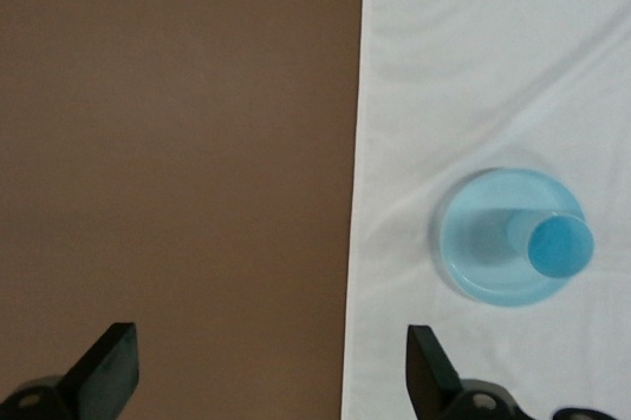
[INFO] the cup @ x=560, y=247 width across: 3.8 in
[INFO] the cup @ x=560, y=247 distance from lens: 20.3 in
